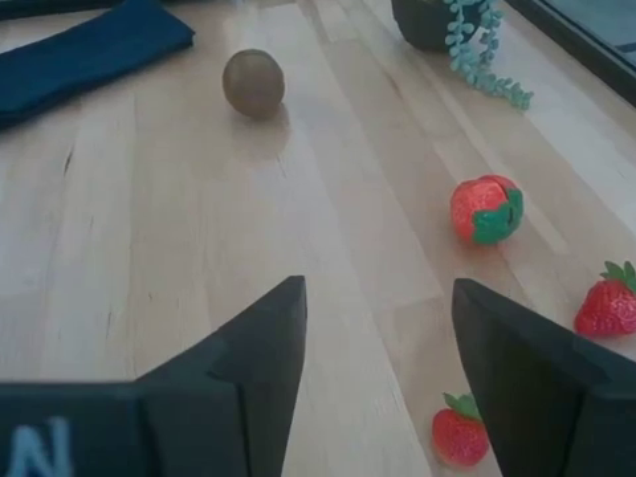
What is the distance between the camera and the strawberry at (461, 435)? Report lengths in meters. 0.194 m
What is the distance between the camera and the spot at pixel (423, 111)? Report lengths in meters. 0.372 m
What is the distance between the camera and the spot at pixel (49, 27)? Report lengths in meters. 0.502 m
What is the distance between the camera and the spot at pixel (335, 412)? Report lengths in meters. 0.216 m
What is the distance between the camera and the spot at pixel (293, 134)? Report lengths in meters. 0.359 m
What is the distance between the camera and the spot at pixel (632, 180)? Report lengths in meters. 0.308 m
